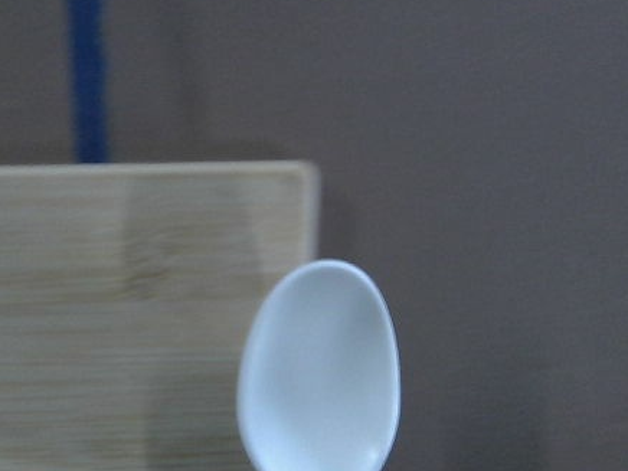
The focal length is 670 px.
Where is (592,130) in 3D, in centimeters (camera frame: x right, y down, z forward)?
(8.0, -3.0, 19.9)

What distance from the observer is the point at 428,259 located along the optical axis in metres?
0.198

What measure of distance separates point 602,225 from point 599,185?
1.2 cm

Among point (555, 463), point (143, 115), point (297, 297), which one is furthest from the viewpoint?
point (555, 463)

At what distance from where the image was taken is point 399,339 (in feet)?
0.655

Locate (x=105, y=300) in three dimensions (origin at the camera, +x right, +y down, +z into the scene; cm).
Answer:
(-5.5, 1.7, 17.3)

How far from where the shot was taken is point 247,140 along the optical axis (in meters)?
0.188

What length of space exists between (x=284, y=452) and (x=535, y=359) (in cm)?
9.3

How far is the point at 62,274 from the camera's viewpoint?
171mm

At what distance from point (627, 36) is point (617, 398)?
10.7cm

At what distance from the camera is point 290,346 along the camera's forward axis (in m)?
0.157

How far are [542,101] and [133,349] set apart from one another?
0.134 metres

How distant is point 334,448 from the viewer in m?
0.150

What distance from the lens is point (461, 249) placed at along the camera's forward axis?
0.652ft

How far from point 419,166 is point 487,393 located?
7.2 cm

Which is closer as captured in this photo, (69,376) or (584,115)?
(69,376)

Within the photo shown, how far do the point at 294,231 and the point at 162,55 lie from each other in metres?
0.061

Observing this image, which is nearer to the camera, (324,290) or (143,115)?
(324,290)

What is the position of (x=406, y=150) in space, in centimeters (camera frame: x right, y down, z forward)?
(2.6, -2.4, 19.4)

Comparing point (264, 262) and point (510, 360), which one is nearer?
point (264, 262)

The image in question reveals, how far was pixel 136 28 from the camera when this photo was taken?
0.182 metres

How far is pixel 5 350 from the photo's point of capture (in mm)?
171

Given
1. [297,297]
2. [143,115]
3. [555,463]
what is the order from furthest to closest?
[555,463]
[143,115]
[297,297]
